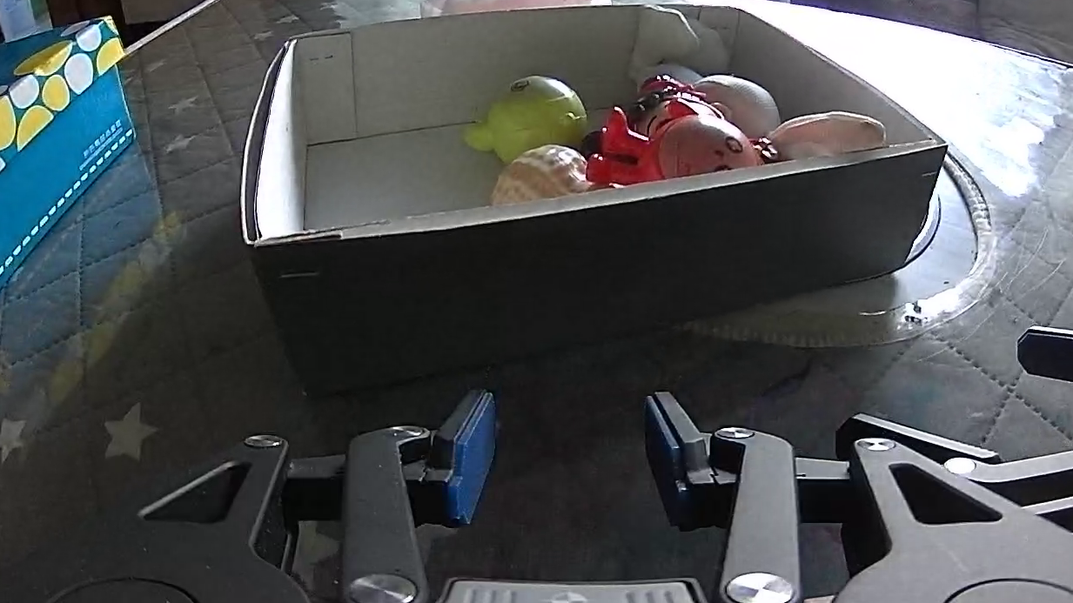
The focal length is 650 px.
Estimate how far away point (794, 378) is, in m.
0.239
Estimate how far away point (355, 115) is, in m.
0.352
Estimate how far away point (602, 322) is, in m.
0.241
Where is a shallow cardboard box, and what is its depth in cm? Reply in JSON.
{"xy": [391, 267], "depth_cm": 19.2}
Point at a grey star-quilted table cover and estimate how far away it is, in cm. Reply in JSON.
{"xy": [130, 353], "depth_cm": 23.3}
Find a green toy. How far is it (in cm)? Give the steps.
Location: (540, 110)
Edges: (463, 134), (582, 103)
Size in the image = sqrt((582 - 463)**2 + (134 - 103)**2) = 123 px
True size ~ 6.2 cm
Distance = focal length * true size / size in the image = 650 * 6.2 / 123 = 32.8 cm
